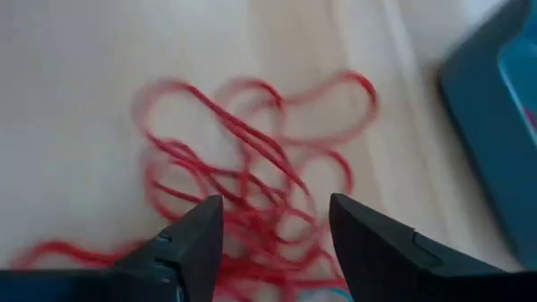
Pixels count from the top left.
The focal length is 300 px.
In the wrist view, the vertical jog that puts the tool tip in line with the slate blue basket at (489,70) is 0.05m up.
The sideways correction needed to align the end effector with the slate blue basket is 0.10m right.
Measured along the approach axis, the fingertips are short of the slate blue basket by 0.05m.
